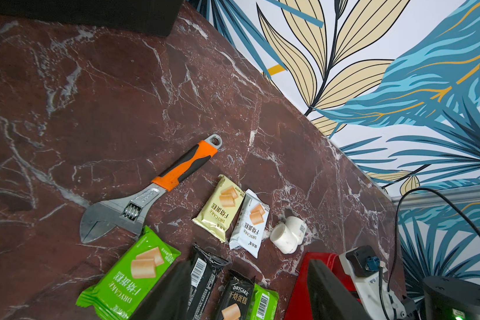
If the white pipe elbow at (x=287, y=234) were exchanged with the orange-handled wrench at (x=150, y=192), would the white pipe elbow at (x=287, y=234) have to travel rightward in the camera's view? no
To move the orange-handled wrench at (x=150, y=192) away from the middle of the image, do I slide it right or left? left
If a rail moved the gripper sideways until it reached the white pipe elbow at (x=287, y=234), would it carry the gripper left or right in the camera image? right
